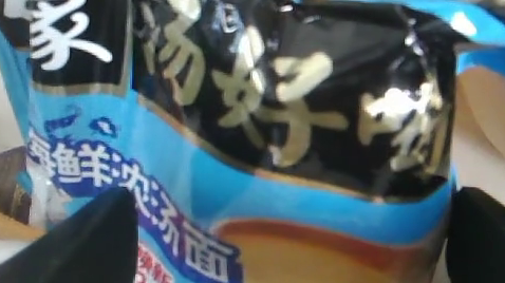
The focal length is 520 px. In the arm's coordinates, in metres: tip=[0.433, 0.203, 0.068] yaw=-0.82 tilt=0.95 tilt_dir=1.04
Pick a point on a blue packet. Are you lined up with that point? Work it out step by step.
Blue packet: pixel (257, 127)
Spot straight below the gripper: (294, 222)
Offset right in the picture: about 0.005 m (measured in the arm's xy plane; from this camera angle, the point appears left of the landing spot)
Offset up in the picture: about 0.008 m
Picture right, in the arm's axes = (cos(yaw), sin(yaw)) = (cos(-0.82), sin(-0.82)) = (0.682, -0.731)
Picture up, in the arm's axes = (-sin(yaw), cos(yaw)) = (0.731, 0.682)
Move = offset right * picture right + offset up * picture up = 0.005 * (0.682, -0.731) + 0.008 * (0.731, 0.682) = (0.009, 0.002) m
Goal = tip + move = (0.433, 0.203) + (0.009, 0.002) = (0.442, 0.205) m
Length of the move = sqrt(0.009^2 + 0.002^2) = 0.009 m
Lined up (within 0.02 m)? 0.009 < 0.02, so yes
